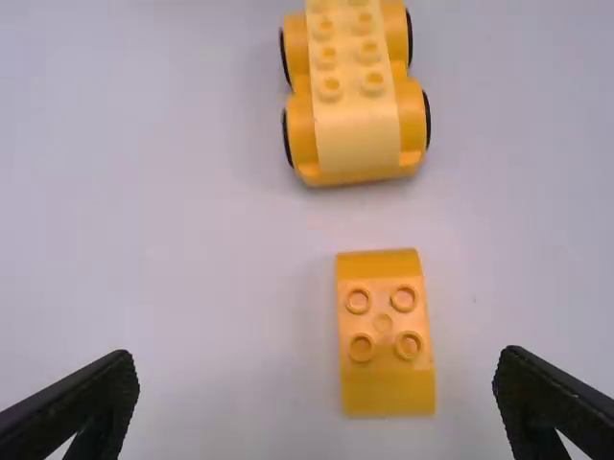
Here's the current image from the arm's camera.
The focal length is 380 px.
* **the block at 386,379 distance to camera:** 4.9 in
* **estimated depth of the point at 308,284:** 6.3 in
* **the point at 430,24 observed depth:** 7.8 in
